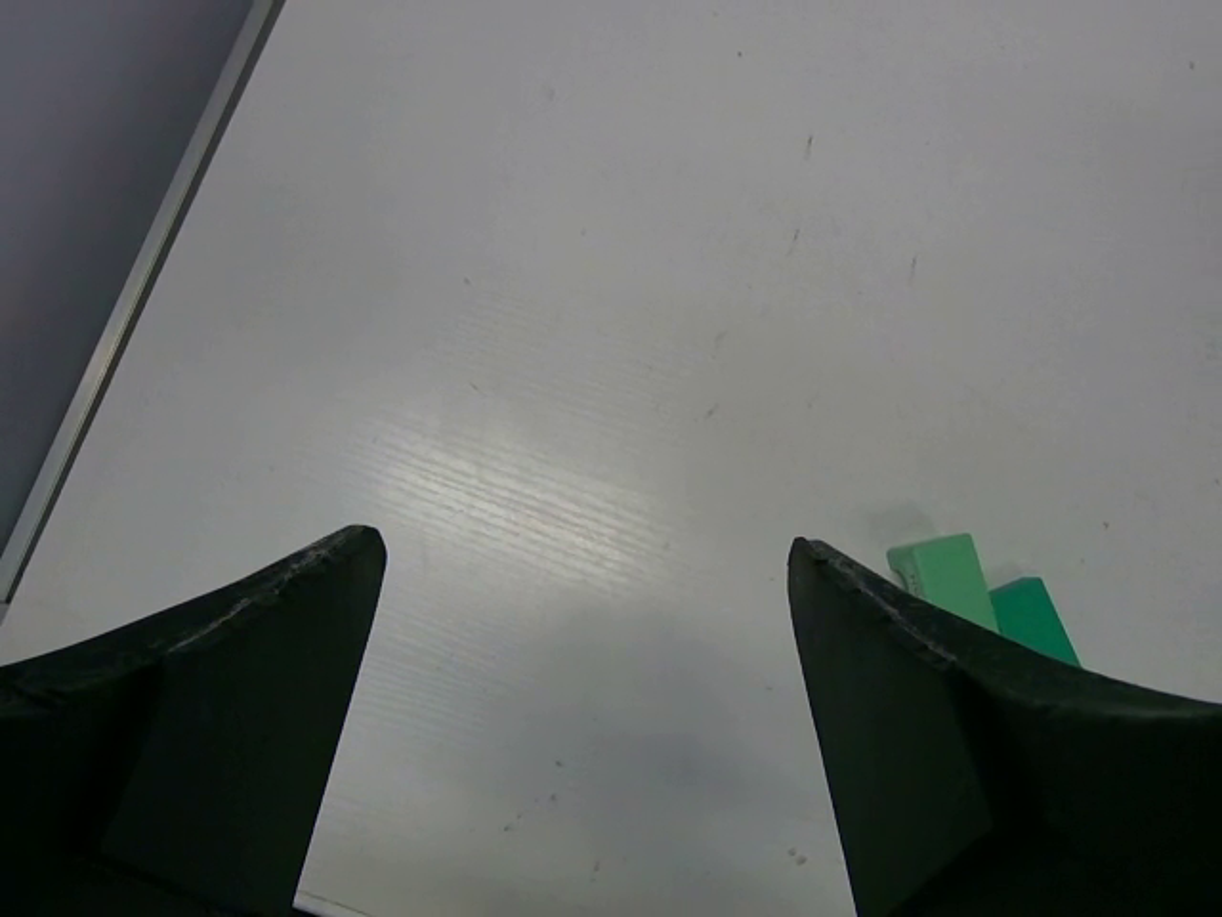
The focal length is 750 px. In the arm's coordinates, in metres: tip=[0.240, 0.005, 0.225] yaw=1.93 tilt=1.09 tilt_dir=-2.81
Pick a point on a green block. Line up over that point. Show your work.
Green block: at (940, 572)
Spot straight below the gripper: (574, 590)
Gap right in the image ≈ 0.164 m
Gap up in the image ≈ 0.008 m
Image right, in the arm's axes = (cos(yaw), sin(yaw)) = (cos(1.93), sin(1.93)) = (-0.352, 0.936)
Image up, in the arm's axes = (-sin(yaw), cos(yaw)) = (-0.936, -0.352)
Move = gap right × image right + gap up × image up = 0.164 × (-0.352, 0.936) + 0.008 × (-0.936, -0.352) = (-0.065, 0.151) m
Target = tip + move = (0.240, 0.005) + (-0.065, 0.151) = (0.175, 0.156) m
Distance to move = √((-0.065)² + 0.151²) = 0.164 m
Lined up before the move (within 0.02 m)? 0.164 ≥ 0.02, so no
